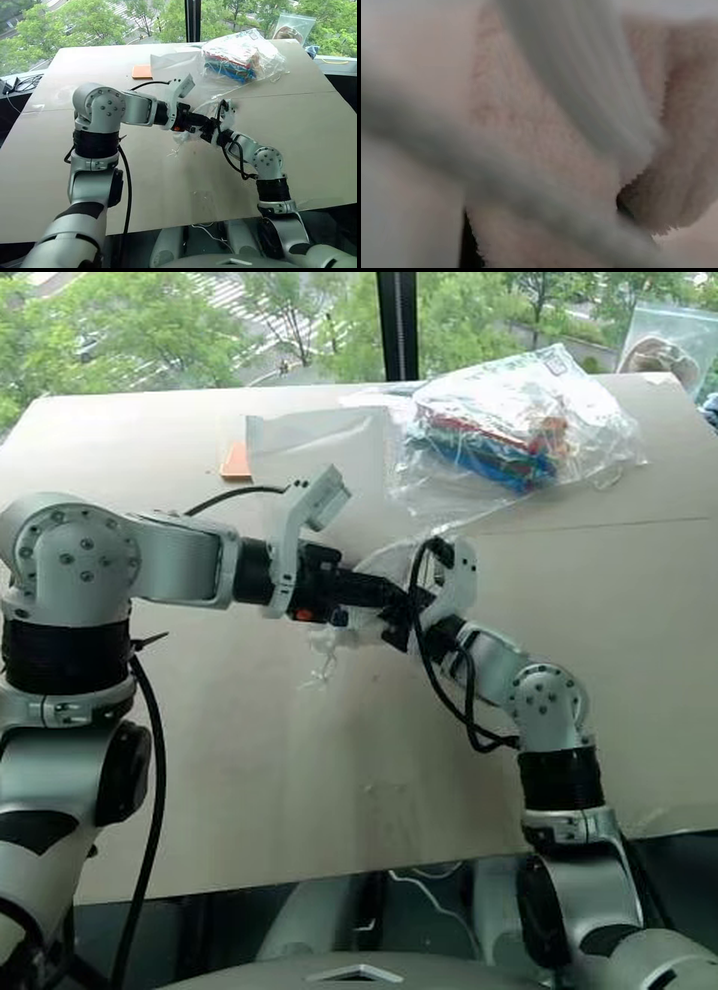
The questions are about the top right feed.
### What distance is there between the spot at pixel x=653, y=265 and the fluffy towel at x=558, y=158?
~2.5 centimeters

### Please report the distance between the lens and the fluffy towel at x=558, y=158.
~7.4 centimeters

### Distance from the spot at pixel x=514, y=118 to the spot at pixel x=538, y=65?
~1.2 centimeters

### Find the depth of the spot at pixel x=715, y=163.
~8.4 centimeters

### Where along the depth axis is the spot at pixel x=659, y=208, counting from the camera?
~8.3 centimeters

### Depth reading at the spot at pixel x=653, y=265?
~6.9 centimeters

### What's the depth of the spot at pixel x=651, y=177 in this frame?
~8.3 centimeters

